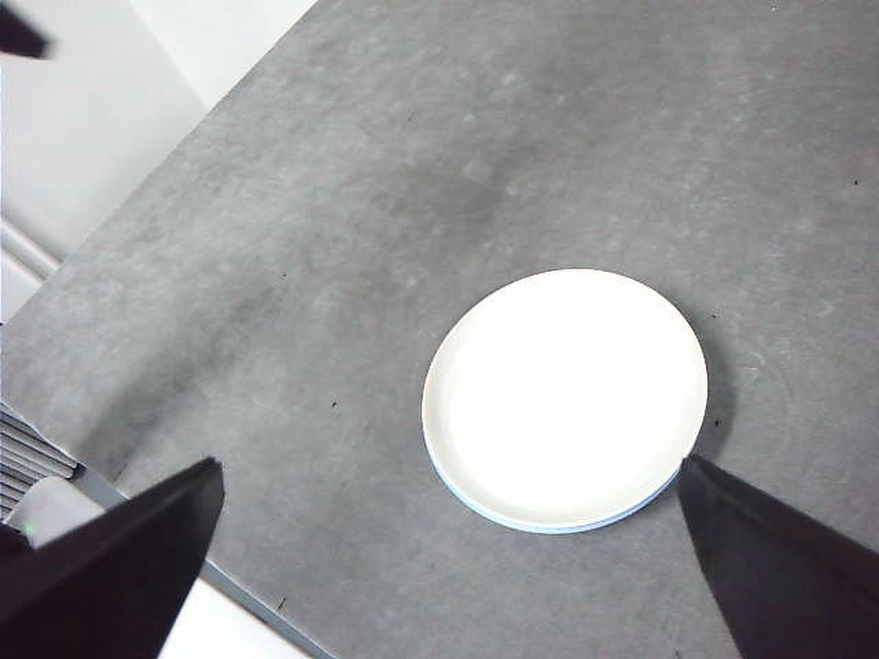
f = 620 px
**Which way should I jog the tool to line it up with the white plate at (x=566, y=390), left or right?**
right

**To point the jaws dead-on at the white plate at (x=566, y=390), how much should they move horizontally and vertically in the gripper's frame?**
8.6 centimetres right; 13.7 centimetres down

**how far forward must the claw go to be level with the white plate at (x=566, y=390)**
30.6 centimetres

